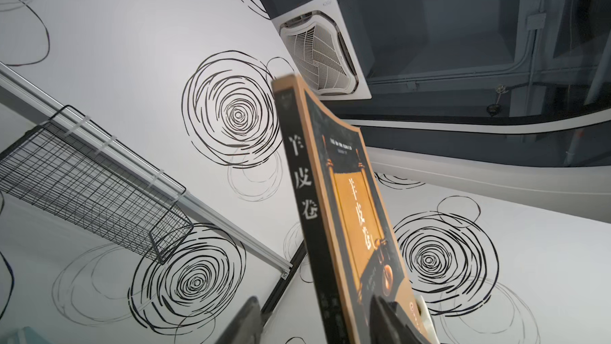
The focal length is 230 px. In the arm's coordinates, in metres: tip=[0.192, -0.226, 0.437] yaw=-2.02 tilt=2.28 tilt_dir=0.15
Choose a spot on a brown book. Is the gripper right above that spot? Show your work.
Brown book: at (353, 253)
Where the gripper would land: (314, 308)
Offset right in the picture ~ 0.006 m
Offset up in the picture ~ 0.018 m
Picture right, in the arm's axes = (cos(yaw), sin(yaw)) = (cos(-2.02), sin(-2.02)) = (-0.434, -0.901)
Picture up, in the arm's axes = (-sin(yaw), cos(yaw)) = (0.901, -0.434)
Move = offset right * picture right + offset up * picture up = 0.006 * (-0.434, -0.901) + 0.018 * (0.901, -0.434) = (0.014, -0.013) m
New position = tip + move = (0.192, -0.226) + (0.014, -0.013) = (0.206, -0.239) m
Length of the move = sqrt(0.014**2 + (-0.013)**2) = 0.019 m
Lined up (within 0.02 m)? 0.019 < 0.02, so yes
